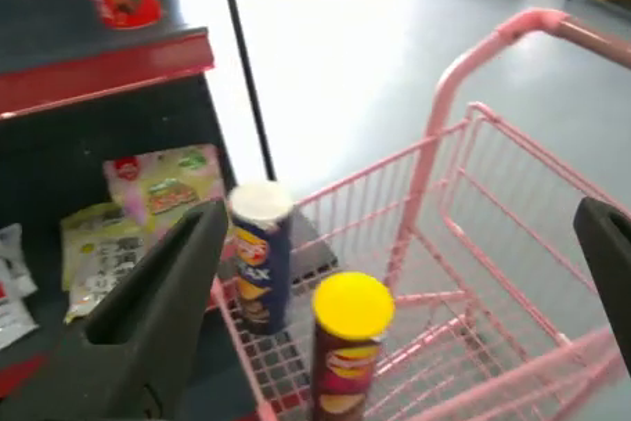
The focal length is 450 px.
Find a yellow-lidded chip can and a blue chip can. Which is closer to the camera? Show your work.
Yellow-lidded chip can: pixel (354, 305), depth ≈ 39.3 cm
Blue chip can: pixel (262, 205), depth ≈ 48.3 cm
Compare the depths: 39.3 < 48.3
Closer to the camera: yellow-lidded chip can
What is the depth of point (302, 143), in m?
1.994
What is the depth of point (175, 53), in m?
0.500
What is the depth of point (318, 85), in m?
2.323
